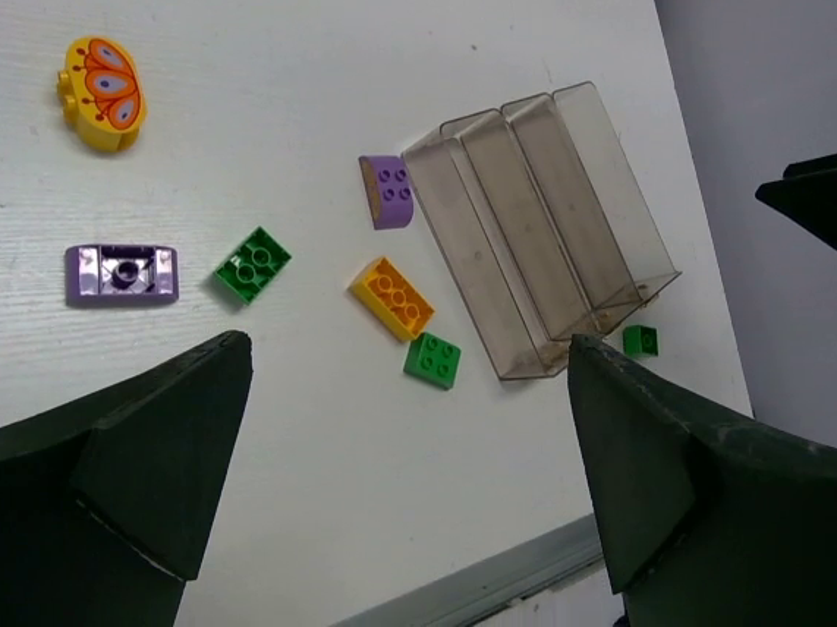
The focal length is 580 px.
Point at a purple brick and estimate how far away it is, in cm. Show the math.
Position in the image: (384, 172)
Endpoints: (380, 155), (396, 228)
Apparent span = √((396 - 380)² + (228 - 155)²) = 75 px
Physical span ≈ 6.2 cm
Distance from the camera = focal length × physical span / apparent span = 580 × 6.2 / 75 = 47.9 cm
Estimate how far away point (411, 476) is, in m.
0.450
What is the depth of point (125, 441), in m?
0.089
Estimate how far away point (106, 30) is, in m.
0.387
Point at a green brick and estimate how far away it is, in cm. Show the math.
Position in the image: (433, 359)
Endpoints: (409, 350), (457, 369)
Apparent span = √((457 - 409)² + (369 - 350)²) = 52 px
Physical span ≈ 4.4 cm
Distance from the camera = focal length × physical span / apparent span = 580 × 4.4 / 52 = 49.1 cm
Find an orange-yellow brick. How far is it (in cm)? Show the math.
Position in the image: (381, 286)
Endpoints: (364, 270), (423, 329)
Apparent span = √((423 - 364)² + (329 - 270)²) = 83 px
Physical span ≈ 6.8 cm
Distance from the camera = focal length × physical span / apparent span = 580 × 6.8 / 83 = 47.5 cm
